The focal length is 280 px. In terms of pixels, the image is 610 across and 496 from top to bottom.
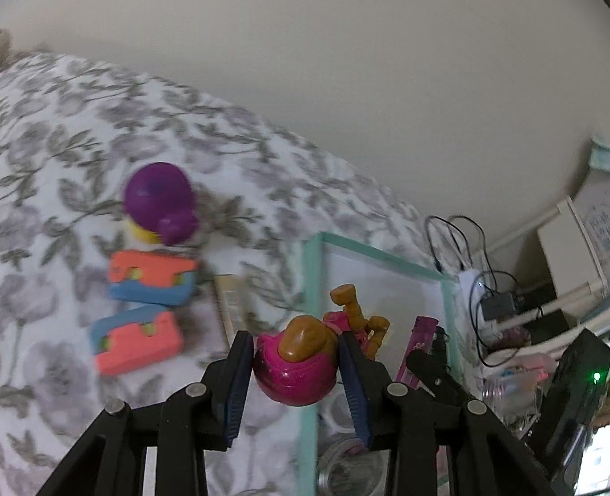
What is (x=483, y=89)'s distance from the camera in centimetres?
30.9

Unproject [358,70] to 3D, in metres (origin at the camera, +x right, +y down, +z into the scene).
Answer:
(0.080, -0.259, 0.333)

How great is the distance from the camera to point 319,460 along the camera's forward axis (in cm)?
17.8

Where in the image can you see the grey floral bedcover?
(26,163)

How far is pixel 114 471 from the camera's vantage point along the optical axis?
0.035 m

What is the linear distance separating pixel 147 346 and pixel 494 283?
0.709m

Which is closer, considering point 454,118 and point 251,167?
point 251,167

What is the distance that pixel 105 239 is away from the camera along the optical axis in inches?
7.65

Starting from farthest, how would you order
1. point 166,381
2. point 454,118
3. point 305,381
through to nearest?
1. point 454,118
2. point 166,381
3. point 305,381

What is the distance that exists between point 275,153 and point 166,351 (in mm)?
275

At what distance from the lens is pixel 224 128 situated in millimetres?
326

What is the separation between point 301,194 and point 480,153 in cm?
34.9

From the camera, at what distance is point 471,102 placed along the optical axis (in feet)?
1.091

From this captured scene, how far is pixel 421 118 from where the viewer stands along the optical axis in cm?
37.9

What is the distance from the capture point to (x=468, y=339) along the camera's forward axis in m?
0.399

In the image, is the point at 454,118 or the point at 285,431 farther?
the point at 454,118

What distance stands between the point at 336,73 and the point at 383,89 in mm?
73

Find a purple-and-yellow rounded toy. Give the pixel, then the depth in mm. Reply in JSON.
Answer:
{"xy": [157, 207], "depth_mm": 176}

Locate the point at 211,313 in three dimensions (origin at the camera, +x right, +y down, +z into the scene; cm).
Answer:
(-7.9, 5.5, 21.8)
